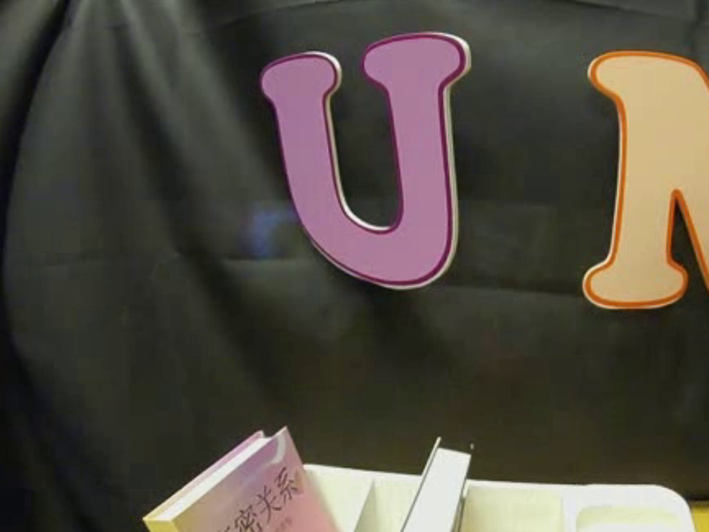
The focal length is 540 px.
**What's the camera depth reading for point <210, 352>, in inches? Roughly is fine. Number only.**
26

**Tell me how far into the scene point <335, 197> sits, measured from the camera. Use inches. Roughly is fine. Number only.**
22

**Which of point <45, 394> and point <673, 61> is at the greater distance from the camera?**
point <45, 394>

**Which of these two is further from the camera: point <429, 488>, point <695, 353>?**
point <695, 353>

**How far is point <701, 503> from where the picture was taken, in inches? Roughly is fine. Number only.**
20

